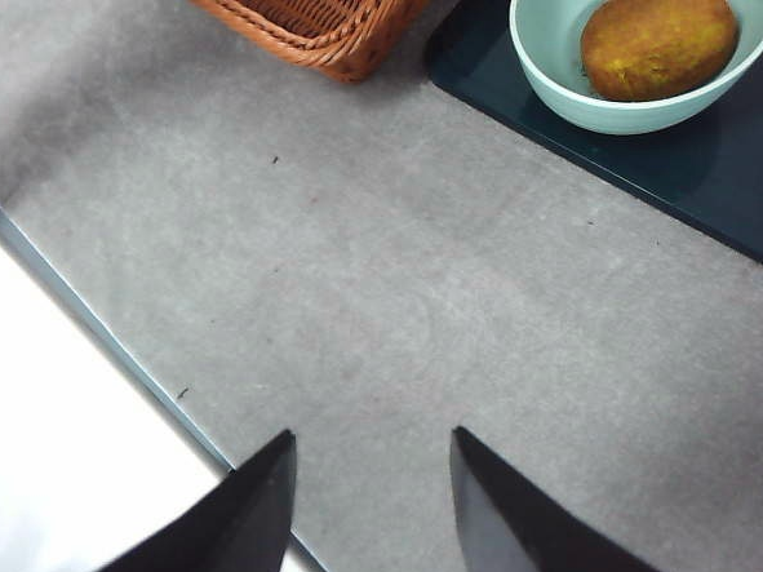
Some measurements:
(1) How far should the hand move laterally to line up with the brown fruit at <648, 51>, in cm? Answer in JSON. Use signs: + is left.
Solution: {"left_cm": -13.2}
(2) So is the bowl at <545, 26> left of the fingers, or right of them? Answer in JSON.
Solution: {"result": "right"}
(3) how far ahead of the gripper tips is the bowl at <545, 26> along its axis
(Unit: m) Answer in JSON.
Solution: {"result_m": 0.248}
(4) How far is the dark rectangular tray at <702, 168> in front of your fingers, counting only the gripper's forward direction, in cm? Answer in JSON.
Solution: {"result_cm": 20.1}
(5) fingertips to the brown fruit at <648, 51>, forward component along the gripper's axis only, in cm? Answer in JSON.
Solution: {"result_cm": 20.0}
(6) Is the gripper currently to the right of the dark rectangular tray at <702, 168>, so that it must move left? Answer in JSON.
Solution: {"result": false}
